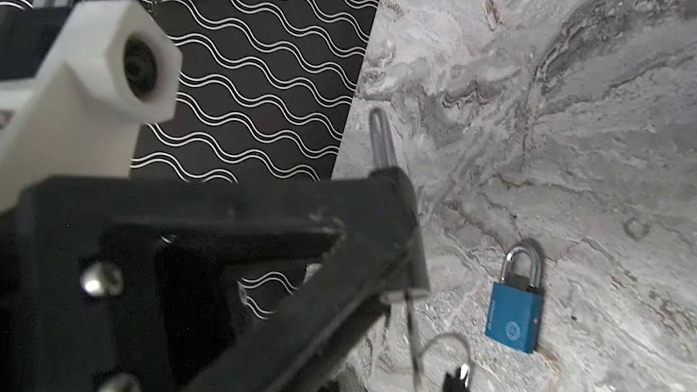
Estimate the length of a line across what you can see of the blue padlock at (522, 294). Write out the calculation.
Physical size ≈ 3.4 cm
Opposite edges: (491, 290), (542, 298)
Size in the image = sqrt((542 - 491)^2 + (298 - 290)^2) = 52 px
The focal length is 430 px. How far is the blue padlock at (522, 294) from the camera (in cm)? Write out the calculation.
Distance = focal length * physical size / size in the image = 430 * 3.4 / 52 = 28.1 cm
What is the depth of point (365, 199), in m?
0.098
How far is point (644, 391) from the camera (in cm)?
21.4
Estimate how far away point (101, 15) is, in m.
0.135
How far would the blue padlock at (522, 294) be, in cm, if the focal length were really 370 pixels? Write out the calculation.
Distance = focal length * physical size / size in the image = 370 * 3.4 / 52 = 24.2 cm
